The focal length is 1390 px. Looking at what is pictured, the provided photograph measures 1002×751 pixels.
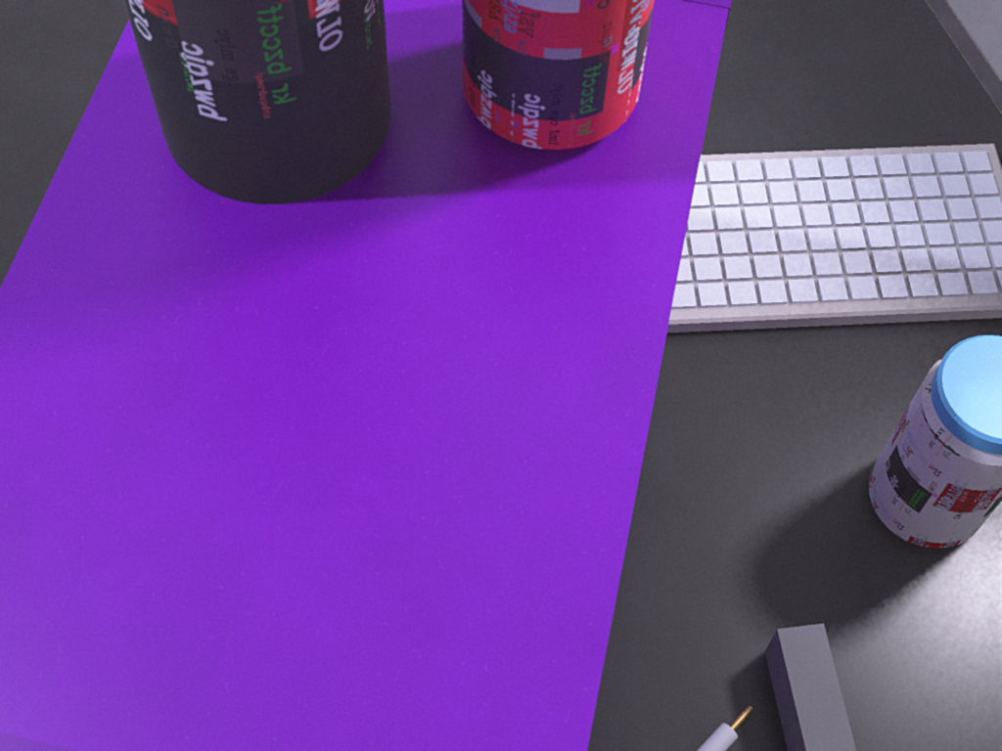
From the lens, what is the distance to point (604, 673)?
758 millimetres

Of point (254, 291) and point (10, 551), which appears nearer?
point (10, 551)

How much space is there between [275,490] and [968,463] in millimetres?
396

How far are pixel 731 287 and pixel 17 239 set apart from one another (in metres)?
0.456

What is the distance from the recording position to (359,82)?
48.5 cm

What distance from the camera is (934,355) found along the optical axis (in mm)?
863

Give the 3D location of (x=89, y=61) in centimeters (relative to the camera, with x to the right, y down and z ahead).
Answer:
(-28.6, -21.9, 96.6)

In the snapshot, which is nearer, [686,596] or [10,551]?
[10,551]

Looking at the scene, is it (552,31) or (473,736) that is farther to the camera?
(552,31)

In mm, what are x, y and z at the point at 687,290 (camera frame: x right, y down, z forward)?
(116, -53, 862)

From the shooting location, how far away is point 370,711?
0.423m

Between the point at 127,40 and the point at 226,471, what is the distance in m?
0.198

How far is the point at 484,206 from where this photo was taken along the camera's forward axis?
1.698 ft

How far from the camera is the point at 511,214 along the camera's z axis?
1.693ft

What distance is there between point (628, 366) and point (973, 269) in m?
0.471

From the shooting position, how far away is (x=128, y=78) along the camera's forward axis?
1.786 feet

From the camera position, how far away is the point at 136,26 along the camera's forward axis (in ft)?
1.513
